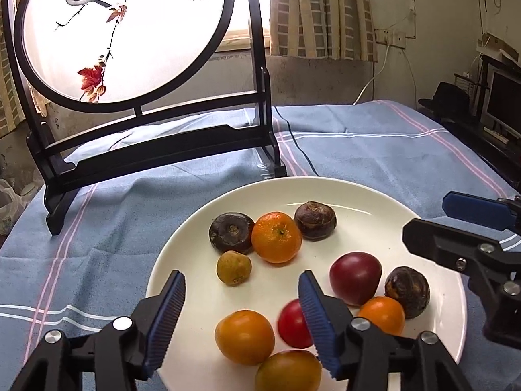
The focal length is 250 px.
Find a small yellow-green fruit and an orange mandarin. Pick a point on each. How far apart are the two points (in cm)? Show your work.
Small yellow-green fruit: at (233, 269), depth ~ 18.9 cm
Orange mandarin: at (276, 237), depth ~ 19.5 cm
Difference in the image plane ~ 4.1 cm
Depth difference = 19.5 - 18.9 = 0.6 cm
Total distance = sqrt(difference in the image plane**2 + depth difference**2) = sqrt(4.1**2 + 0.6**2) = 4.1 cm
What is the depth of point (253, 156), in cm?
37.8
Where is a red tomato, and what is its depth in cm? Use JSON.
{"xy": [293, 324], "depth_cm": 14.7}
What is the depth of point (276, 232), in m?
0.20
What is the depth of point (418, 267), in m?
0.18
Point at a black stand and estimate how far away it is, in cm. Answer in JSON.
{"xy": [148, 143], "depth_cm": 32.2}
